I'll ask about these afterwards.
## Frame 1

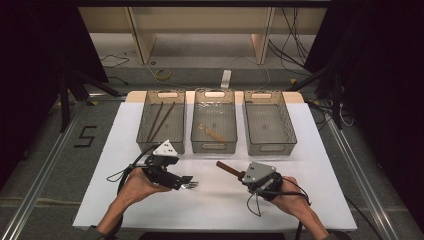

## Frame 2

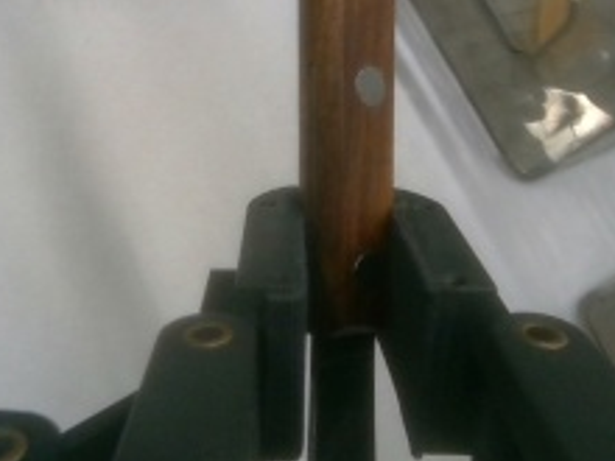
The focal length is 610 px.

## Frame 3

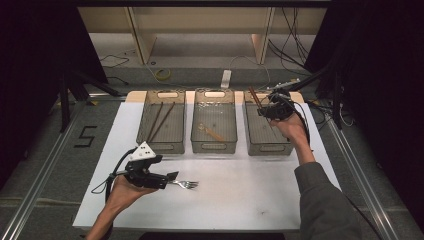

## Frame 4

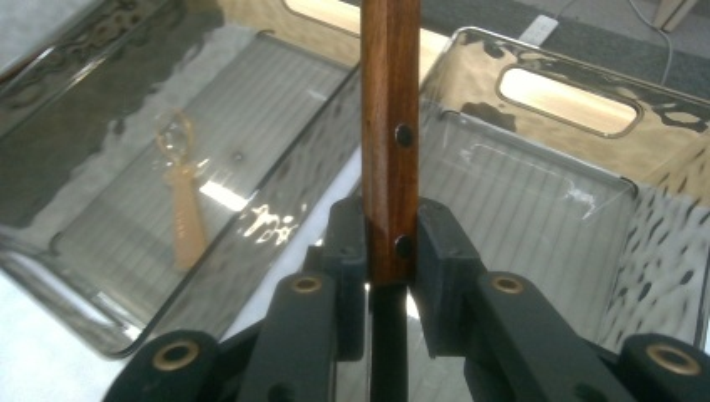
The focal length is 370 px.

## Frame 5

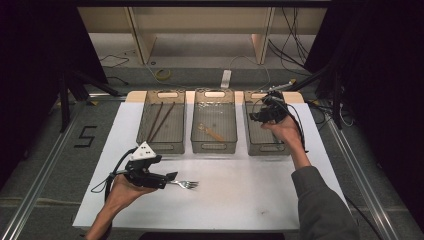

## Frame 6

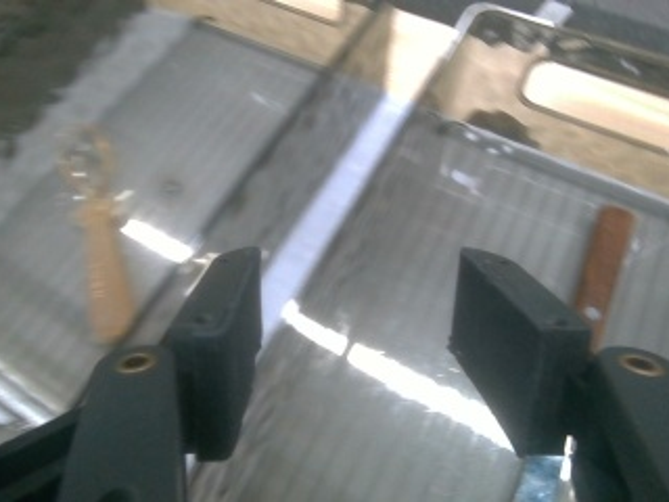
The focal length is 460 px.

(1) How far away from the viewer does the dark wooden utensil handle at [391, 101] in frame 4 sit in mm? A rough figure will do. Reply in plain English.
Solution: The picture puts the dark wooden utensil handle at [391, 101] in frame 4 at a depth of 75 mm.
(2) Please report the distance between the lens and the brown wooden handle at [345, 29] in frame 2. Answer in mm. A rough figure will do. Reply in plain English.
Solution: Looking through the camera, the brown wooden handle at [345, 29] in frame 2 is about 75 mm away.
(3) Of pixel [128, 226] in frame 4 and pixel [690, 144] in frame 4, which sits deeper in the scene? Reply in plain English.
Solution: In terms of distance to the camera, between pixel [128, 226] in frame 4 and pixel [690, 144] in frame 4 the larger belongs to pixel [128, 226] in frame 4.
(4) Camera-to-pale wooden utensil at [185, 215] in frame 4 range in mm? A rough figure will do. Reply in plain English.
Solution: The depth at the pale wooden utensil at [185, 215] in frame 4 is 260 mm.
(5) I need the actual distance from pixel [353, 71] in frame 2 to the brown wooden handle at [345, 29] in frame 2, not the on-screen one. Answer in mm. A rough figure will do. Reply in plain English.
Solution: Pixel [353, 71] in frame 2 and the brown wooden handle at [345, 29] in frame 2 sit about 5 mm from each other.
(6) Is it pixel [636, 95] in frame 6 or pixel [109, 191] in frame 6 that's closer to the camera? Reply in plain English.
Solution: Of pixel [636, 95] in frame 6 and pixel [109, 191] in frame 6, the one in front from the camera's view is pixel [636, 95] in frame 6.
